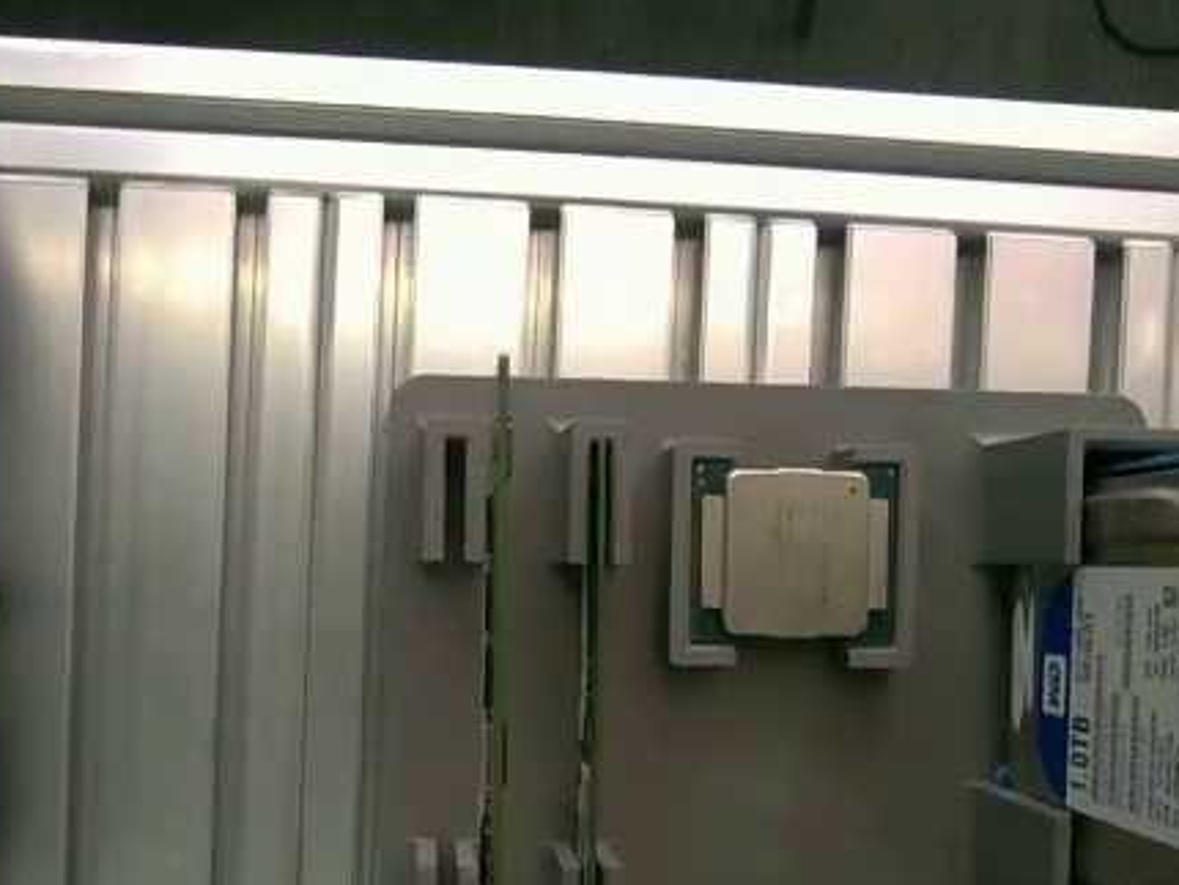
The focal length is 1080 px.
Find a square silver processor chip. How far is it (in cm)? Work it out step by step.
Position in the image: (793, 519)
Endpoints: (796, 469), (796, 637)
Apparent span = 637 - 469 = 168 px
True span ≈ 4.3 cm
Distance = focal length * true span / apparent span = 1080 * 4.3 / 168 = 27.6 cm
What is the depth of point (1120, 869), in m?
0.24
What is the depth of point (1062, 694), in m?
0.27
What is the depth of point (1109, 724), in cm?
24.8
